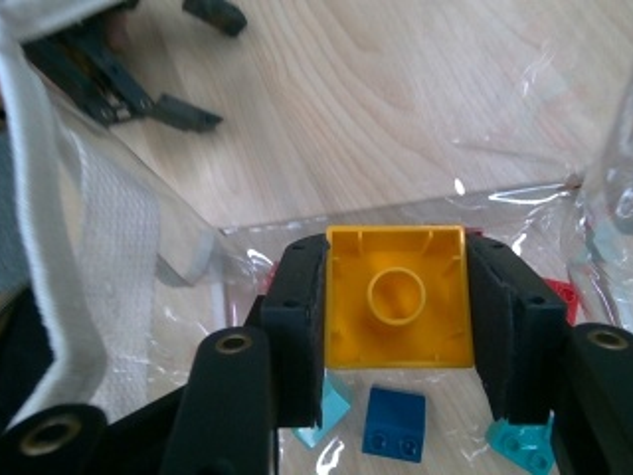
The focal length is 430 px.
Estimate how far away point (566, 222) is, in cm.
26.8
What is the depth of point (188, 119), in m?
0.273
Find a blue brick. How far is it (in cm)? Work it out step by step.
Pixel: (394, 428)
Endpoints: (366, 419), (424, 429)
Apparent size = √((424 − 366)² + (429 − 419)²) = 59 px
True size ≈ 3.1 cm
Distance = focal length × true size / apparent size = 430 × 3.1 / 59 = 22.6 cm
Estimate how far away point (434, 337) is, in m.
0.095
